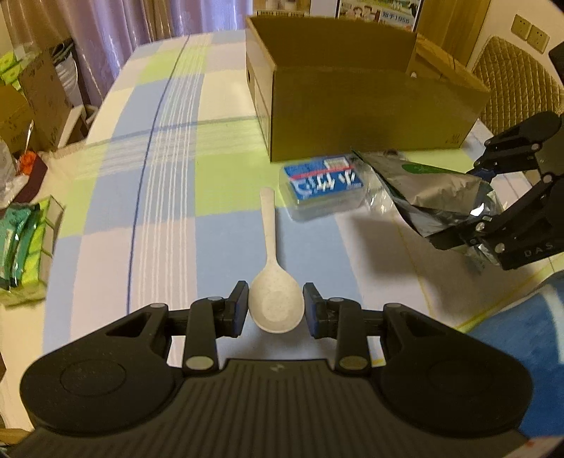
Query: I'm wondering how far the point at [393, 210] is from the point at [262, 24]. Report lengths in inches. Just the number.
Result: 11.7
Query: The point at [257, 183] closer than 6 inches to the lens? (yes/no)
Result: no
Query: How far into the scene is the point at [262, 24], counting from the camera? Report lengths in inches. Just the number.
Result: 10.8
